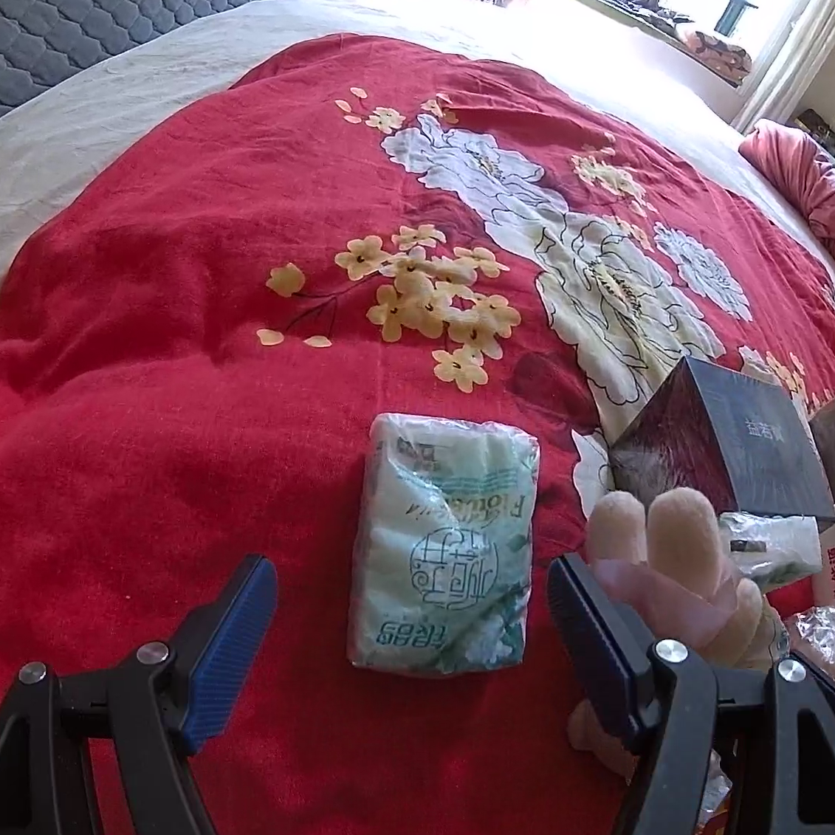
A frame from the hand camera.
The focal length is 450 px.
Tell me if the green-printed tissue pack would slide into a 2.8 centimeters opening without touching the sides. (Y/N)
Answer: N.
Measure how far the red flowered bedspread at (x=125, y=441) and the green-printed tissue pack at (x=447, y=552) are from each other. Measure in centimetres.
Answer: Around 10.8 centimeters, point to point.
